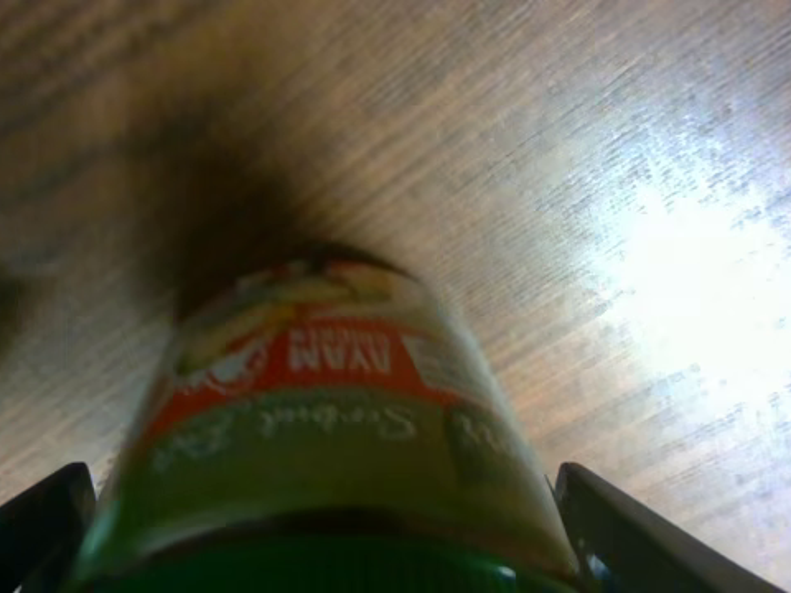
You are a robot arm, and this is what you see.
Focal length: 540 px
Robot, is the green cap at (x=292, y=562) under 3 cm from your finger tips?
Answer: no
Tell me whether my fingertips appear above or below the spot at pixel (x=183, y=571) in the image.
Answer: above
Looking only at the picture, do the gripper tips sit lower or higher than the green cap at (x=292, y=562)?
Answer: higher
